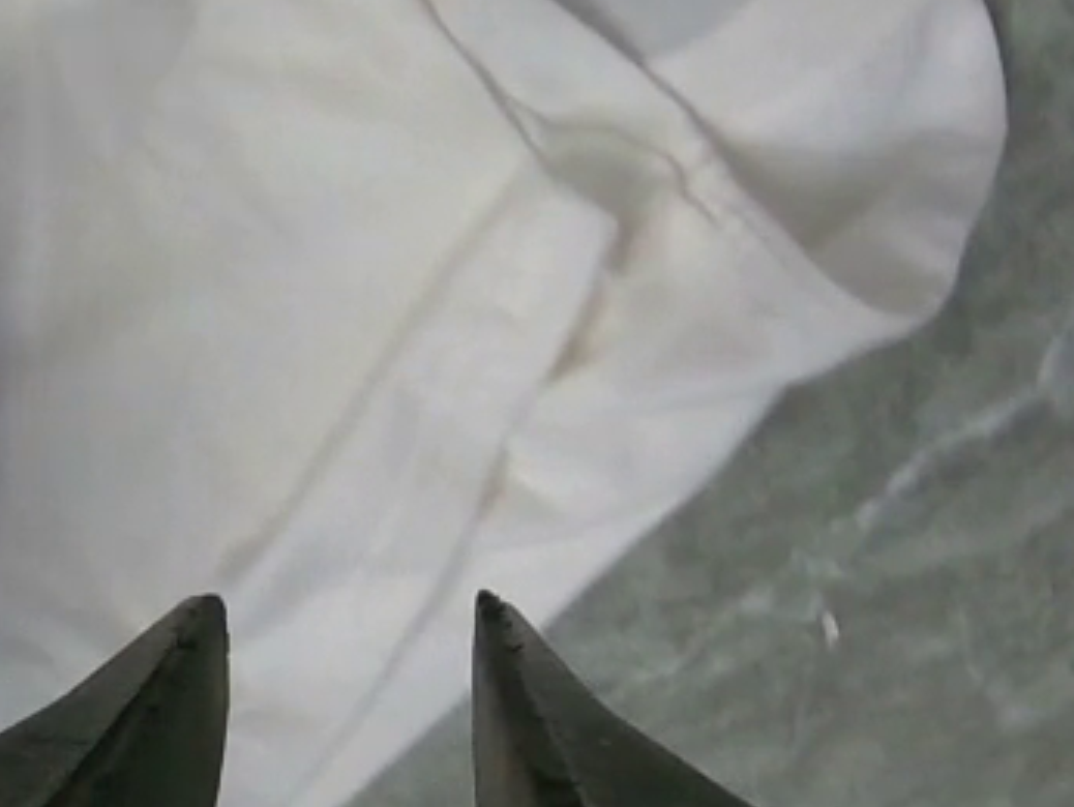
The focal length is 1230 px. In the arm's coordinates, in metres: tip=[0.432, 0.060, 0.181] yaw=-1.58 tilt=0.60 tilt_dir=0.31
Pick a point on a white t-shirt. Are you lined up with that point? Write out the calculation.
White t-shirt: at (318, 172)
Where the gripper would land if lowered vertically: (516, 349)
Offset right in the image: about -0.049 m
Offset up in the image: about 0.043 m
Image right, in the arm's axes = (cos(yaw), sin(yaw)) = (cos(-1.58), sin(-1.58)) = (-0.009, -1.000)
Image up, in the arm's axes = (-sin(yaw), cos(yaw)) = (1.000, -0.009)
Move = offset right * image right + offset up * image up = -0.049 * (-0.009, -1.000) + 0.043 * (1.000, -0.009) = (0.043, 0.049) m
Goal = tip + move = (0.432, 0.060) + (0.043, 0.049) = (0.475, 0.109) m
Distance to move = sqrt(0.043^2 + 0.049^2) = 0.065 m
Lined up (within 0.02 m)? 0.065 >= 0.02, so no
